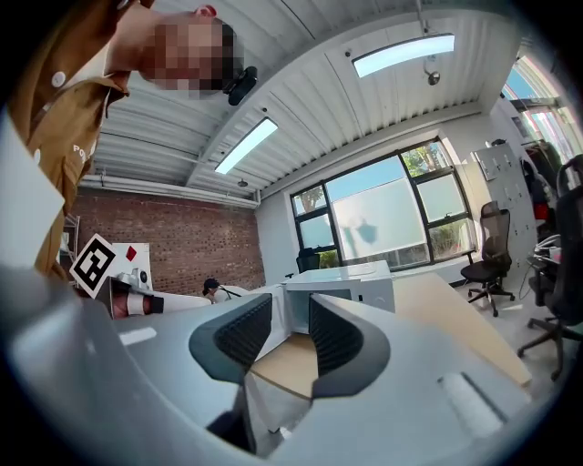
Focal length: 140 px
Q1. Does point [252, 144] sit beyond the 10 feet mark from the camera? (yes/no)
A1. no

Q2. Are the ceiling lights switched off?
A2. No, the ceiling lights are on.

Q3. How much larger is the depth of point [389, 172] than that of the point @ [341, 283]?
A3. 5.7 feet

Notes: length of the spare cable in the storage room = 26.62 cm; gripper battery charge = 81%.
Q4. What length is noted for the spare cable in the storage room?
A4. The spare cable's noted length is 26.62 cm.

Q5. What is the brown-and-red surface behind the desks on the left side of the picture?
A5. It is a brick wall.

Q6. Estimate the distance from the camera to point [212, 190].
A6. 10.0 feet

Q7. distance from camera to point [309, 342]?
A7. 1.5 feet

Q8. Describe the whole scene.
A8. This is a wide, fisheye view of a bright indoor workspace with a brick wall, a large window and long ceiling lights. A person in a brown shirt leans in at the upper left, and black gripper fingers are in the lower middle. Office chairs stand on the right, and someone in a dark cap is in the background.

